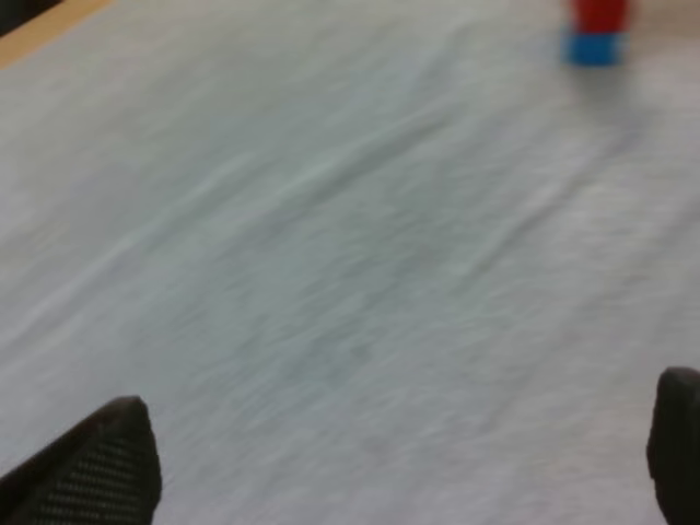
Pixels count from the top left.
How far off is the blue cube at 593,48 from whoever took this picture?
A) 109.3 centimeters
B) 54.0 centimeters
B)
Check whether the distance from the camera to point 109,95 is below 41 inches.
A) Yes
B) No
A)
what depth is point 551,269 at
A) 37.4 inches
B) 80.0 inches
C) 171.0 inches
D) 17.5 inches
D)
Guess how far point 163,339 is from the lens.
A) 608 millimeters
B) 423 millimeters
B)
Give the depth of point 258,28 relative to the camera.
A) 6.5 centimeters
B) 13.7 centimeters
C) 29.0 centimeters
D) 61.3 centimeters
D)
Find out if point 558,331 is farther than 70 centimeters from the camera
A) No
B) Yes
A)
